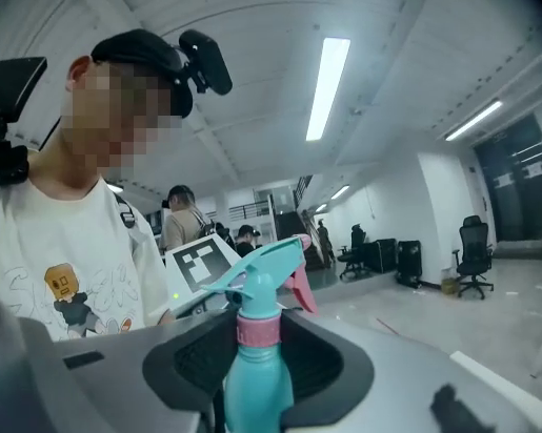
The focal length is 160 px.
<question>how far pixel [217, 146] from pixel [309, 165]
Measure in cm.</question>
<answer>200 cm</answer>
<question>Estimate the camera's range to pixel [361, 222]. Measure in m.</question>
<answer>4.44 m</answer>
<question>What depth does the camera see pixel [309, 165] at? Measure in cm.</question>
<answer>338 cm</answer>
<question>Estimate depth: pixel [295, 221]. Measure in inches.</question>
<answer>285 in</answer>
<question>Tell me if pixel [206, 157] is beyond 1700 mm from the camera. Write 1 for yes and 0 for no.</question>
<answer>1</answer>
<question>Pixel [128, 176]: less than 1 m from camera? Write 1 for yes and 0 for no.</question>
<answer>0</answer>
